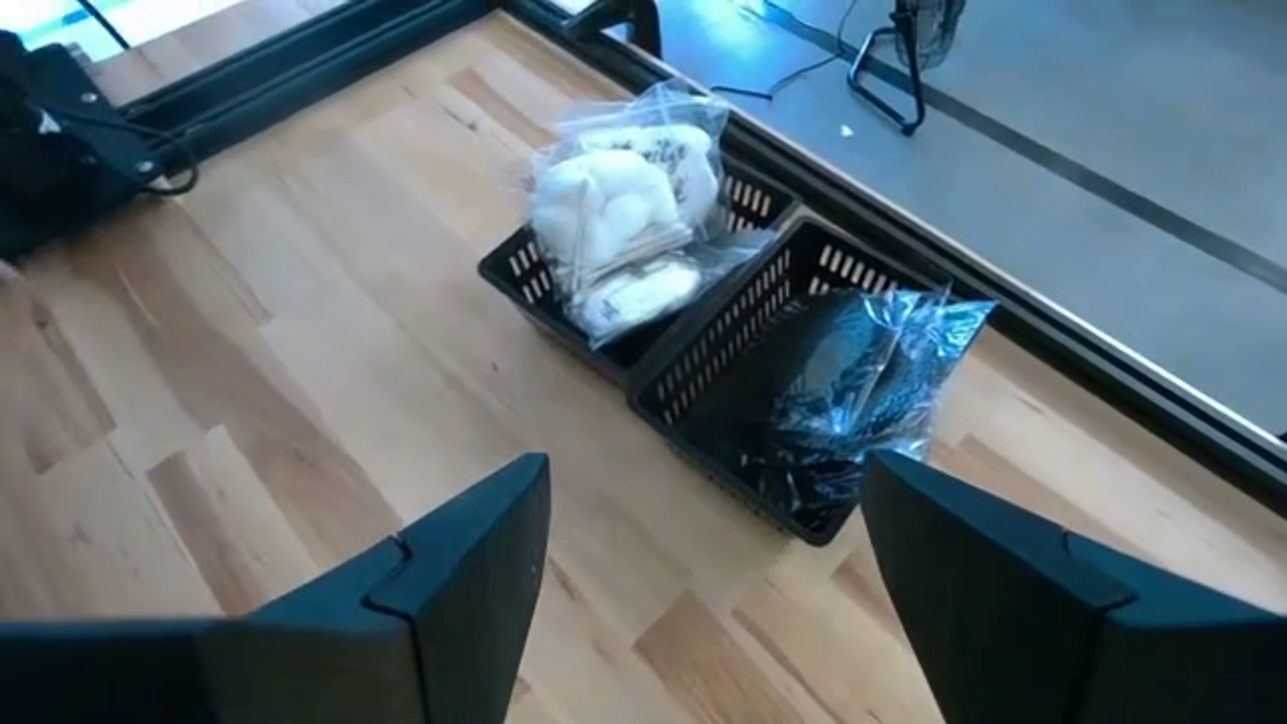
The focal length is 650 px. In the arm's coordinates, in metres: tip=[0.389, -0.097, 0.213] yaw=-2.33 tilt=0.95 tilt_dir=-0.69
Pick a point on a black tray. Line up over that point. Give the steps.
Black tray: pixel (815, 262)
Spot straight below the gripper: (724, 674)
Gap right in the picture ~ 0.064 m
Gap up in the picture ~ 0.215 m
Picture right, in the arm's axes = (cos(yaw), sin(yaw)) = (cos(-2.33), sin(-2.33)) = (-0.688, -0.725)
Picture up, in the arm's axes = (-sin(yaw), cos(yaw)) = (0.725, -0.688)
Move = gap right * picture right + gap up * picture up = 0.064 * (-0.688, -0.725) + 0.215 * (0.725, -0.688) = (0.112, -0.194) m
New position = tip + move = (0.389, -0.097) + (0.112, -0.194) = (0.501, -0.291) m
Length of the move = sqrt(0.112**2 + (-0.194)**2) = 0.224 m
Lined up already (within 0.02 m)? 0.224 >= 0.02, so no
